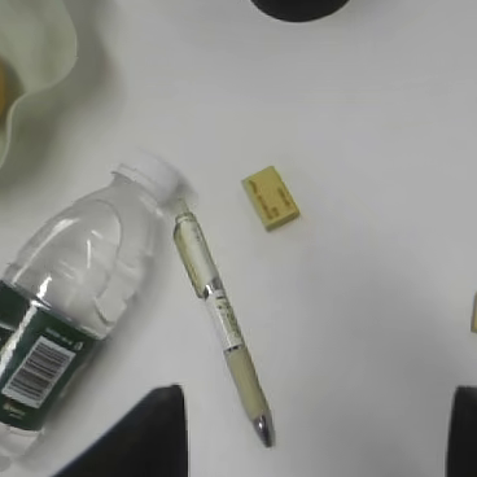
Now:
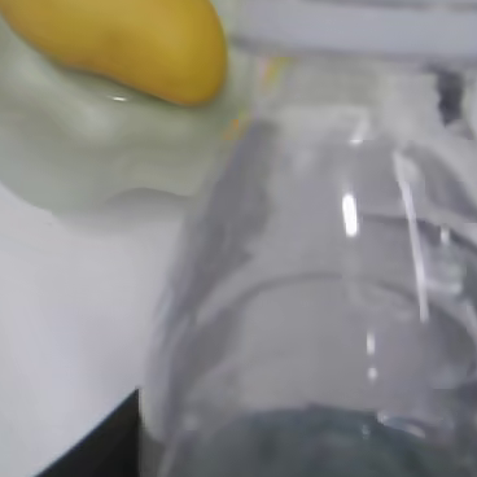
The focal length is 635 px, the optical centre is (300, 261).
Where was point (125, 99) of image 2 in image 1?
out of view
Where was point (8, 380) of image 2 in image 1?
out of view
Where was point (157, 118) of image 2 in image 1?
out of view
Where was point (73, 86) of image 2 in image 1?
out of view
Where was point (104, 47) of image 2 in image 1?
out of view
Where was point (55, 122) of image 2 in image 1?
out of view
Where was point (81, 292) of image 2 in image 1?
out of view
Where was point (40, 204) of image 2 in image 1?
out of view
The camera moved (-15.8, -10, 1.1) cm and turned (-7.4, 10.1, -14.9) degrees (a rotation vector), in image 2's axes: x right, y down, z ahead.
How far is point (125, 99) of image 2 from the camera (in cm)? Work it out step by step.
Same point in image 1: out of view, so can't triangulate
Estimated depth ~ 31.4 cm
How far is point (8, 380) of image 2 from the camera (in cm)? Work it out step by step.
Same point in image 1: out of view, so can't triangulate
Estimated depth ~ 29.9 cm
